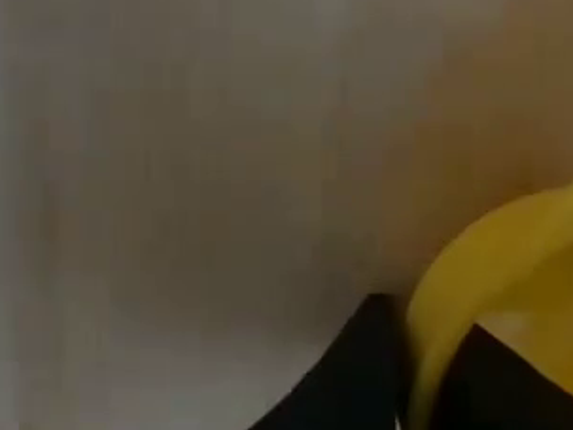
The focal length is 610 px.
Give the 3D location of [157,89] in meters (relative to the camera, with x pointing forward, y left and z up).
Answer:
(0.094, 0.019, 0.019)

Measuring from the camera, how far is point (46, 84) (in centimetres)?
9.2

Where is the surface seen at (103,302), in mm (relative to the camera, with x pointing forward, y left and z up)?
(103, 29, -14)

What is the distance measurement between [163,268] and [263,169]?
0.075 ft

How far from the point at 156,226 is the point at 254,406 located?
3.9cm

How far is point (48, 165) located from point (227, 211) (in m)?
0.027

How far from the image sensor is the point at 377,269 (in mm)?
111

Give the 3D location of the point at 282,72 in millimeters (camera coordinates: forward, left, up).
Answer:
(97, 0, 22)

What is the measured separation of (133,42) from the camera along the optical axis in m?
0.092

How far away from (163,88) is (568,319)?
0.277 ft

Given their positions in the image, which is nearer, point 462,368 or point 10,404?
point 462,368

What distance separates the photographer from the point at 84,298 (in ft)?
0.334

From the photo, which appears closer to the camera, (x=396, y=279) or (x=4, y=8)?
(x=4, y=8)

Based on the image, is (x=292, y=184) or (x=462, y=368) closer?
(x=462, y=368)

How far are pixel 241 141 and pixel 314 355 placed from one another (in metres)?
0.042

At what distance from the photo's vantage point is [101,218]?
0.099m

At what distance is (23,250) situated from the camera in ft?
0.321

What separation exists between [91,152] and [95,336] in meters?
0.031

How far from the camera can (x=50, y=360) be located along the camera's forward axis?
104 millimetres

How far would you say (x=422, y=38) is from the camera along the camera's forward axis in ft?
0.327

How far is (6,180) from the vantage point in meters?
0.094
